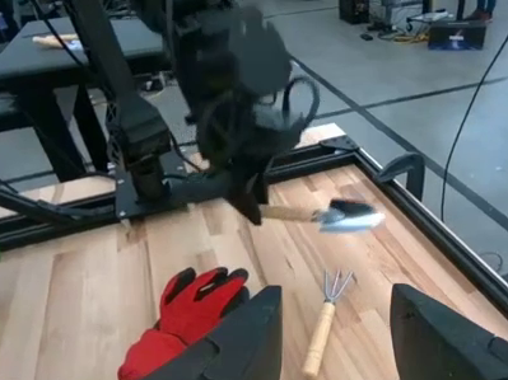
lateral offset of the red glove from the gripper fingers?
left by 13.9 centimeters
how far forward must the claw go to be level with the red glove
28.8 centimeters
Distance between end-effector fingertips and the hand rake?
37.0 centimeters
